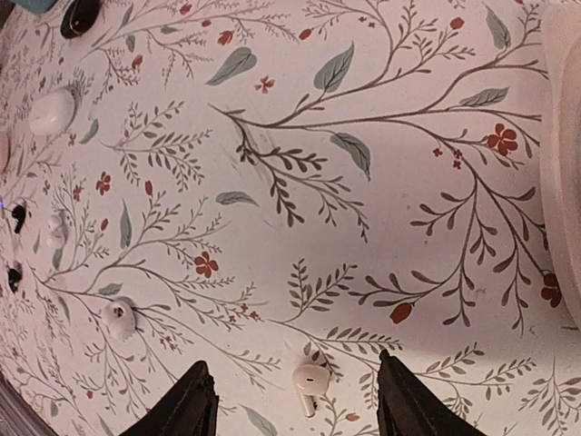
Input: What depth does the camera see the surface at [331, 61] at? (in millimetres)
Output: 147 mm
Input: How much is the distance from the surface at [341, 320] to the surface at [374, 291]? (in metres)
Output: 0.020 m
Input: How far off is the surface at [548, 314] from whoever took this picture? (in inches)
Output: 4.2 in
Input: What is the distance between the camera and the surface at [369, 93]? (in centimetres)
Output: 14.0 cm
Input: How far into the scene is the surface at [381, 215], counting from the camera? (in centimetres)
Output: 13.5 cm
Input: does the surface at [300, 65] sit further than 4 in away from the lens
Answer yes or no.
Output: Yes
